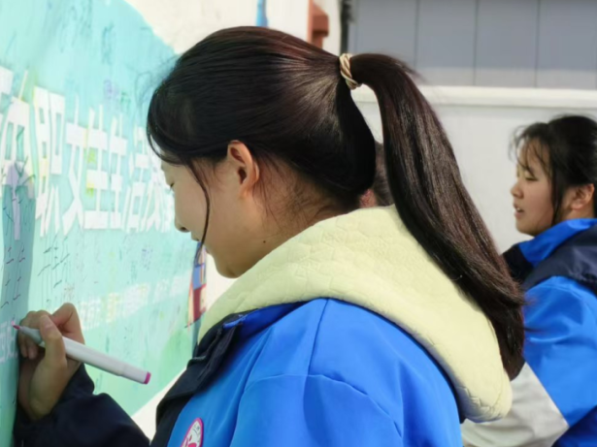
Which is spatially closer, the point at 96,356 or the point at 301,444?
the point at 301,444

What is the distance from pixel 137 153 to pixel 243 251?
83 cm

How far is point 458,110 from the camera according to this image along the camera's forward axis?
1001 centimetres

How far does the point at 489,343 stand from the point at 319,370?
0.28m

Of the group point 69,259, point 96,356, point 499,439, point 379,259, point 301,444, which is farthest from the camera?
point 499,439

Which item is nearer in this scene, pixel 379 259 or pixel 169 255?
pixel 379 259

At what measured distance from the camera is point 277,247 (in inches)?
39.1

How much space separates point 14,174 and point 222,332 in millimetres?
395

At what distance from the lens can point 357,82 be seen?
1052 millimetres

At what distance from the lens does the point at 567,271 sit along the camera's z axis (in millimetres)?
1968

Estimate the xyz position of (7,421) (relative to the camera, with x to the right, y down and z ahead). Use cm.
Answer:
(-37, 25, 124)

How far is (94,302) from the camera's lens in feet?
5.11

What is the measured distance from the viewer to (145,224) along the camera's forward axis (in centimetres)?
193

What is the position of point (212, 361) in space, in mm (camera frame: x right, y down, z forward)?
(-77, 123, 890)

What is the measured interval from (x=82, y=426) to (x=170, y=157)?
392 mm

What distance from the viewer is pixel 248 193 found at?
3.37ft

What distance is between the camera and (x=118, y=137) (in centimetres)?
167

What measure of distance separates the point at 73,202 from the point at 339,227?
61 centimetres

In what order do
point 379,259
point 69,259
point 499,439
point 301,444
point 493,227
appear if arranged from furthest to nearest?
point 493,227 → point 499,439 → point 69,259 → point 379,259 → point 301,444

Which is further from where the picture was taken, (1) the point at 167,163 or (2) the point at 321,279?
(1) the point at 167,163

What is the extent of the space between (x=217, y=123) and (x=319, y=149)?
0.35 feet

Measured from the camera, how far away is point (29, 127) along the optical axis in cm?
120

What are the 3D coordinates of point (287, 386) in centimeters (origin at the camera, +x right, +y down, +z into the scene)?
(-1, 13, 79)
